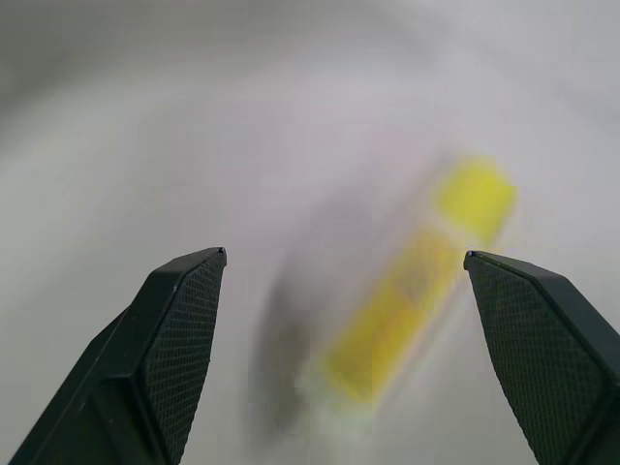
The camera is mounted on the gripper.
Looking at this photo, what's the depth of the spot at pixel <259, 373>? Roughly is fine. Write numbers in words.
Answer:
Eleven centimetres.
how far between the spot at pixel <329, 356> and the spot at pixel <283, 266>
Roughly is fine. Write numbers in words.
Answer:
Three centimetres.
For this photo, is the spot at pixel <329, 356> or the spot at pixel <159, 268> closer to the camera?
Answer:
The spot at pixel <159, 268>.
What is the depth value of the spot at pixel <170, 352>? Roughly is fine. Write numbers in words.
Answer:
Seven centimetres.
